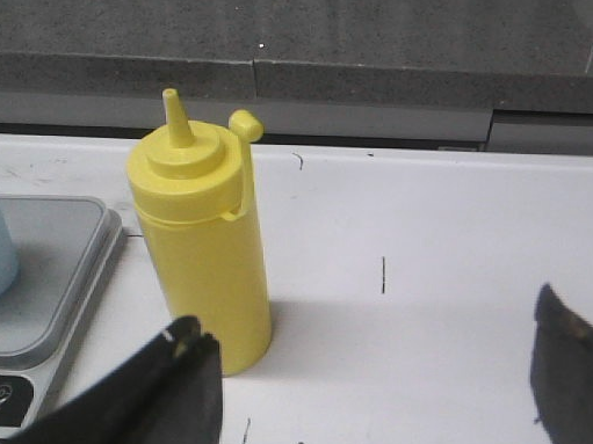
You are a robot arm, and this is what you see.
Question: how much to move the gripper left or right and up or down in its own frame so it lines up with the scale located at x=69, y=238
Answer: Go 8.6 in left and 4.1 in down.

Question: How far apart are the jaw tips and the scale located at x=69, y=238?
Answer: That's about 14.7 in.

